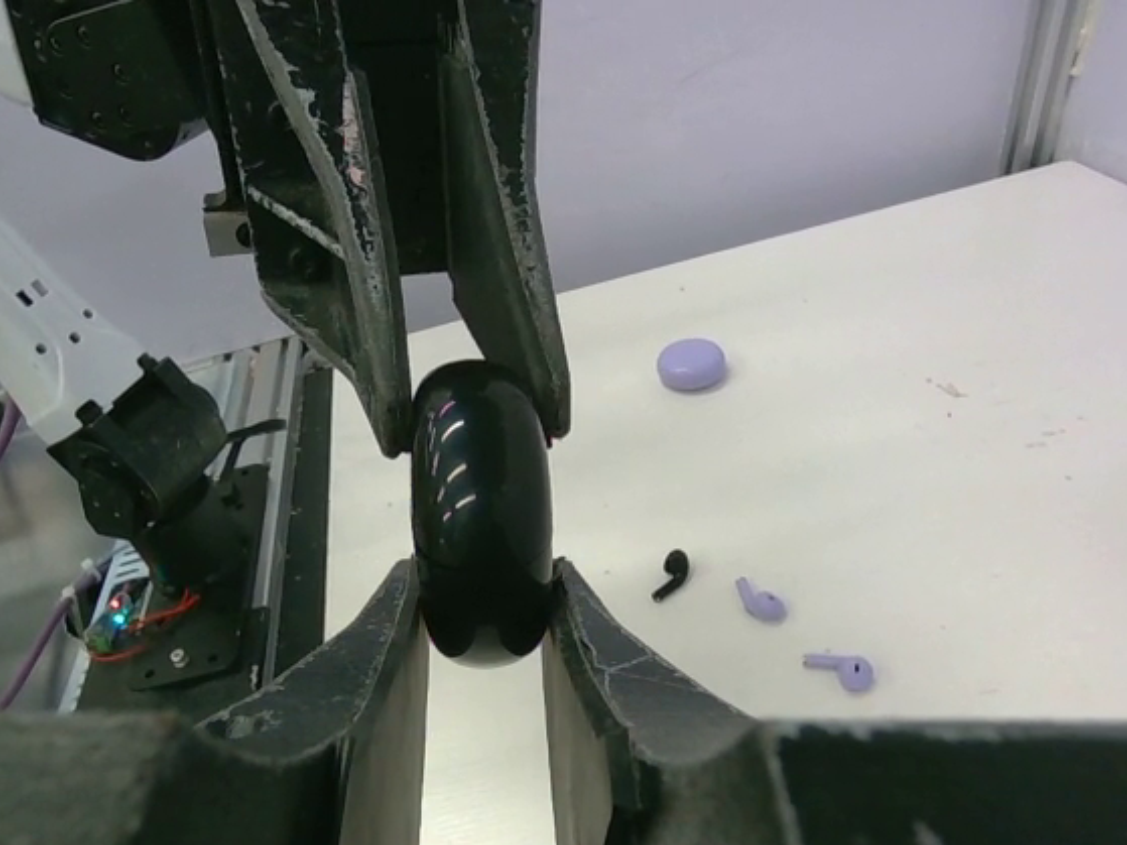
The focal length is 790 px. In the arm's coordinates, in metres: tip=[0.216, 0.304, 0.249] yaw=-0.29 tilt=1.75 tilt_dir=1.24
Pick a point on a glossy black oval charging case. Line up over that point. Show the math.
Glossy black oval charging case: pixel (478, 474)
Spot straight below the gripper: (490, 575)
Error right in the picture ~ 0.006 m
Error up in the picture ~ -0.021 m (as if seen from straight overhead; perspective puts the point's pixel above the landing spot)
Picture right, in the arm's axes = (cos(yaw), sin(yaw)) = (cos(-0.29), sin(-0.29)) = (0.958, -0.286)
Picture up, in the arm's axes = (-sin(yaw), cos(yaw)) = (0.286, 0.958)
Move = error right * picture right + error up * picture up = 0.006 * (0.958, -0.286) + (-0.021) * (0.286, 0.958) = (0.000, -0.022) m
Target = tip + move = (0.216, 0.304) + (0.000, -0.022) = (0.216, 0.282) m
Distance to move = sqrt(0.000**2 + (-0.022)**2) = 0.022 m
Lined up before moving (within 0.02 m)? 0.022 >= 0.02, so no
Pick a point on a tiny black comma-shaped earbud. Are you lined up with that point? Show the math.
Tiny black comma-shaped earbud: pixel (668, 575)
Spot straight below the gripper: (490, 575)
Error right in the picture ~ 0.057 m
Error up in the picture ~ 0.207 m
Picture right, in the arm's axes = (cos(yaw), sin(yaw)) = (cos(-0.29), sin(-0.29)) = (0.958, -0.286)
Picture up, in the arm's axes = (-sin(yaw), cos(yaw)) = (0.286, 0.958)
Move = error right * picture right + error up * picture up = 0.057 * (0.958, -0.286) + 0.207 * (0.286, 0.958) = (0.114, 0.182) m
Target = tip + move = (0.216, 0.304) + (0.114, 0.182) = (0.330, 0.486) m
Distance to move = sqrt(0.114**2 + 0.182**2) = 0.215 m
Lined up (within 0.02 m)? 0.215 >= 0.02, so no
